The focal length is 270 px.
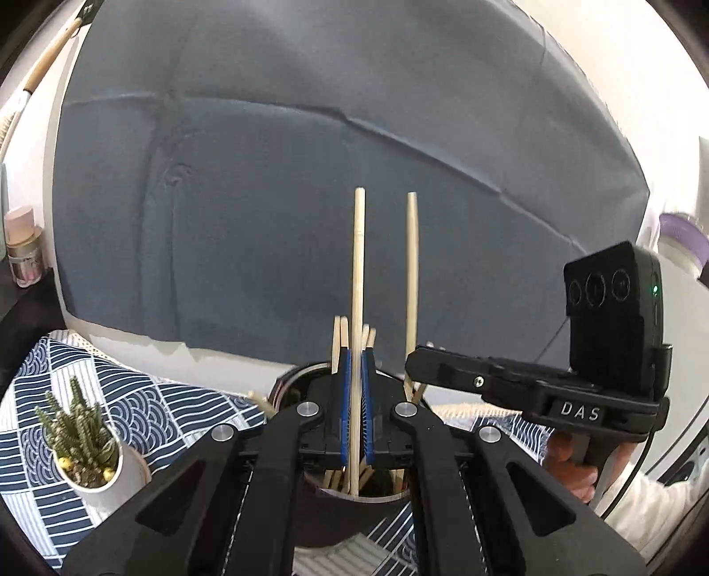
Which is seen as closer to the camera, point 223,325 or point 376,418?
point 376,418

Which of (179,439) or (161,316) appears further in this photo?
(161,316)

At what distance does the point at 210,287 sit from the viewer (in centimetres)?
28.3

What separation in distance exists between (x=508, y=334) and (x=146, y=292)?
1.855 feet

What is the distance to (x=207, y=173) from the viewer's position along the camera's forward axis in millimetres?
224

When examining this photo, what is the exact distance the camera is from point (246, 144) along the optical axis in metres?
0.218

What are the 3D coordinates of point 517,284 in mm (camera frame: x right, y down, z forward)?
(258, -8, 375)

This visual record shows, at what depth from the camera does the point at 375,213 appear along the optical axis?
0.916ft

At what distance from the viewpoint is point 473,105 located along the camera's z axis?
23.4 cm

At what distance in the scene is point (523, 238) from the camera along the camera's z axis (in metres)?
0.334

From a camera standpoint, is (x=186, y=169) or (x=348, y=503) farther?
(x=186, y=169)

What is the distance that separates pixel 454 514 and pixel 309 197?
0.266 metres

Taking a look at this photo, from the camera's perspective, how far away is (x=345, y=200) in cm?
26.6

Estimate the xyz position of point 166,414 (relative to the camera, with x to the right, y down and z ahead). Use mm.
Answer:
(-198, 132, 217)

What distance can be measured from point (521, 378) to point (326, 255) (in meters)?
0.233

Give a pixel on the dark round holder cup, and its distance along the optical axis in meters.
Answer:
(354, 500), 0.091 meters

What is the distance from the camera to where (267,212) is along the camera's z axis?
0.843 feet

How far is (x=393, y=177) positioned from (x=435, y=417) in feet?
0.799
